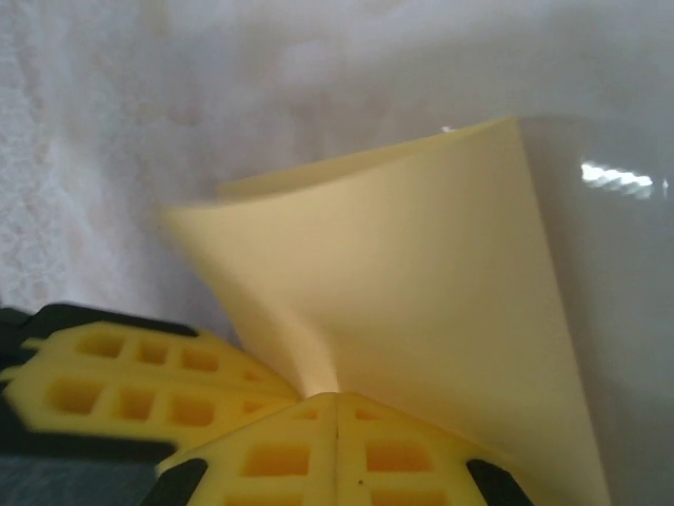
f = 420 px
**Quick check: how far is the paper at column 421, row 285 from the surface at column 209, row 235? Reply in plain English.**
approx 6.7 cm

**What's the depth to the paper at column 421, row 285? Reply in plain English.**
Estimated at 6.8 cm.

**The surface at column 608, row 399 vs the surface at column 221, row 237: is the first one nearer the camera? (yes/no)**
Yes

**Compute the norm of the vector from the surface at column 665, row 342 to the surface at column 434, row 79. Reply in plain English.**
Straight line: 5.1 cm.

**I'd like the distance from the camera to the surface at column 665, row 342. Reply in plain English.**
About 5.4 cm.

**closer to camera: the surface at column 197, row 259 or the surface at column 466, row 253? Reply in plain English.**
The surface at column 466, row 253 is closer.

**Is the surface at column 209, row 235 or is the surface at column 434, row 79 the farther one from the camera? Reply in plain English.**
The more distant is the surface at column 209, row 235.

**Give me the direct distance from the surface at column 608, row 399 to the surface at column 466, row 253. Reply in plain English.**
2.9 cm or so.

